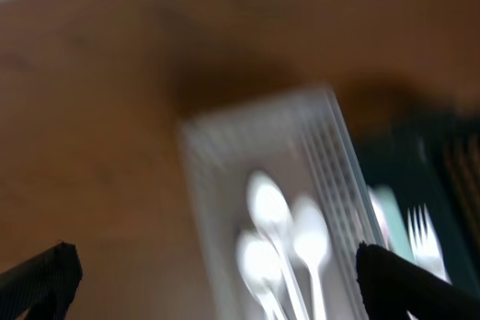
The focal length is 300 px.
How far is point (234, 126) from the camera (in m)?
0.338
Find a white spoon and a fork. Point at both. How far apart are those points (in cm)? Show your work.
White spoon: at (266, 201), depth ≈ 31.9 cm
Fork: at (428, 255), depth ≈ 29.0 cm
Difference across the image ≈ 16.2 cm
Depth difference = 31.9 - 29.0 = 2.9 cm
Distance = sqrt(difference across the image^2 + depth difference^2) = sqrt(16.2^2 + 2.9^2) = 16.5 cm
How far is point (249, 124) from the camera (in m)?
0.337
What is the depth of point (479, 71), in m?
0.335
